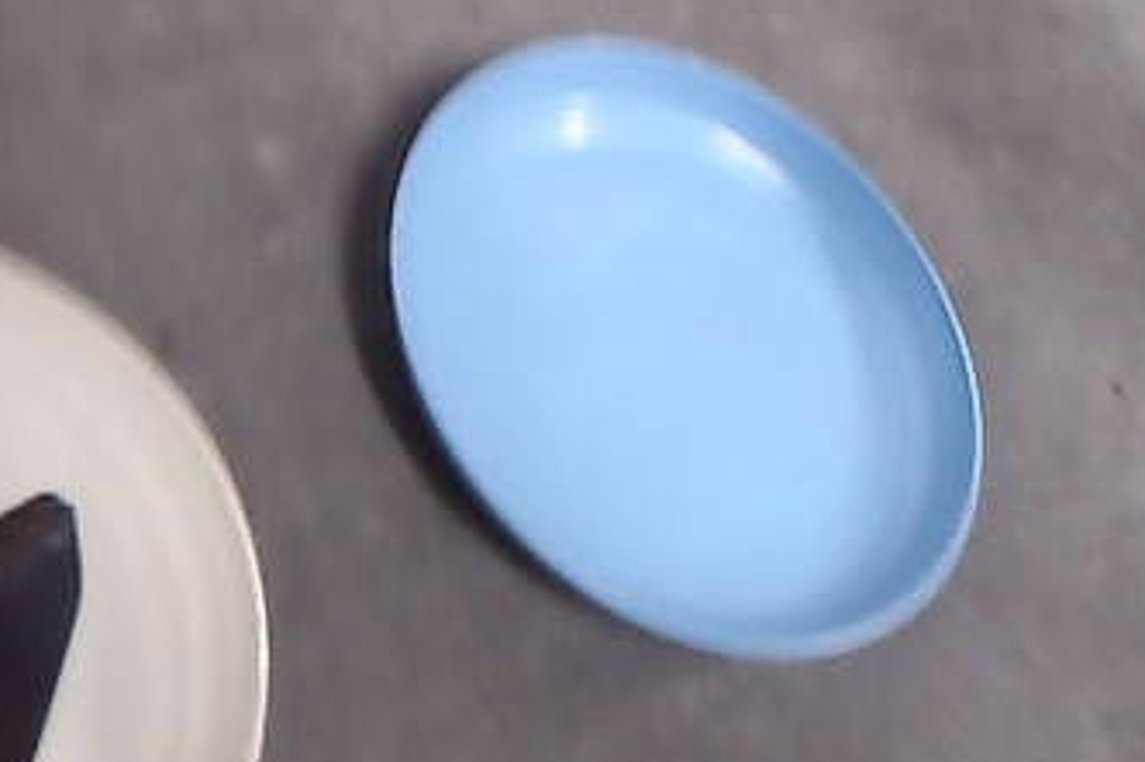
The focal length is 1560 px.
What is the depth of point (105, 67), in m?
0.430
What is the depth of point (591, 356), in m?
0.451
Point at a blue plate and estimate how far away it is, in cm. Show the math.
Pixel: (688, 349)
Endpoints: (440, 104), (930, 594)
Apparent size = √((930 - 440)² + (594 - 104)²) = 693 px
Actual size ≈ 19.5 cm
Depth = focal length × actual size / apparent size = 1560 × 19.5 / 693 = 43.9 cm
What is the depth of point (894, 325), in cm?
51.1
